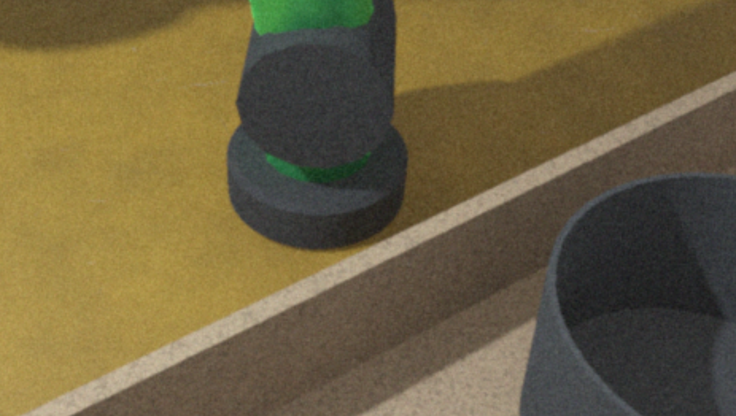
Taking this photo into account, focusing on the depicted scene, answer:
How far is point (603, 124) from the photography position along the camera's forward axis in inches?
27.20

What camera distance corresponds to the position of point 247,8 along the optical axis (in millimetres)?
772

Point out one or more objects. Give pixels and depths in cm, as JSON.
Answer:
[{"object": "pot", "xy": [732, 372], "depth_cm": 53.8}]

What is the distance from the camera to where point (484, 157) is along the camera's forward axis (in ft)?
2.163

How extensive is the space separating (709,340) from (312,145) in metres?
0.227

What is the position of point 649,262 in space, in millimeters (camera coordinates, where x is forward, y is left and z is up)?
(542, -141, -28)

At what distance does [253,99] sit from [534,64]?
27.8 cm

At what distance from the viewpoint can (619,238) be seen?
20.53 inches

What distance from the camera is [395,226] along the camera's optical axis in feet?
1.999

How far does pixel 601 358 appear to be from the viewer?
1.768 feet

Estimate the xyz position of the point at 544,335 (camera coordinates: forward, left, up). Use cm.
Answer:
(45.3, -7.5, -5.5)

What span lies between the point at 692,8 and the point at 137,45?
415 mm

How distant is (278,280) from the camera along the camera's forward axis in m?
0.572

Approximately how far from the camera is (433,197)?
0.629m
